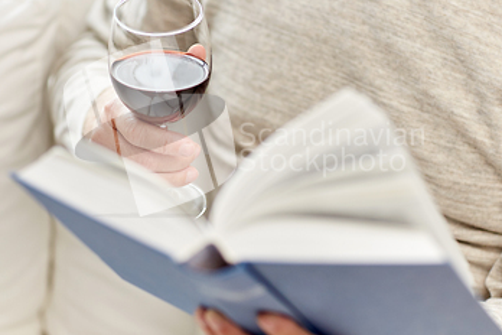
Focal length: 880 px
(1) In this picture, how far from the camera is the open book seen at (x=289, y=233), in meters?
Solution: approximately 0.523 m
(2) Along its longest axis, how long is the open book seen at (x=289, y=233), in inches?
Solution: approximately 11.1 in
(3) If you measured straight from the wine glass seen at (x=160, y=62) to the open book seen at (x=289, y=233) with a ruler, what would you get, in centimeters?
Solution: approximately 23.8 cm
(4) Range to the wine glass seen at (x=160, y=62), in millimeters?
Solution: approximately 709 mm
